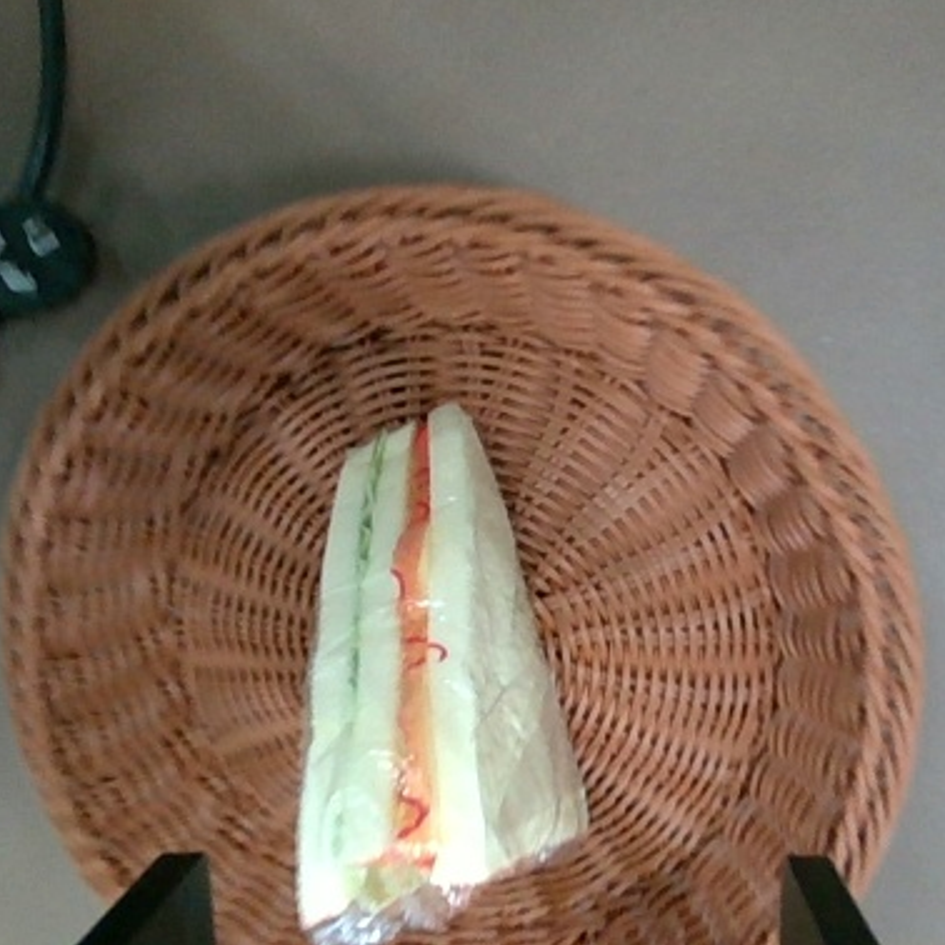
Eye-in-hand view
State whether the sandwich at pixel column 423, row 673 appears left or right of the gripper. Left.
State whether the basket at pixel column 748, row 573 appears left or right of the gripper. Right.
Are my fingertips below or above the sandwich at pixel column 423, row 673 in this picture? Below.
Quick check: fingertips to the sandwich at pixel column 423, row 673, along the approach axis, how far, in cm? 9.9 cm.
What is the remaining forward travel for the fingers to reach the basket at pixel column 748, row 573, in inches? 6.7 in.
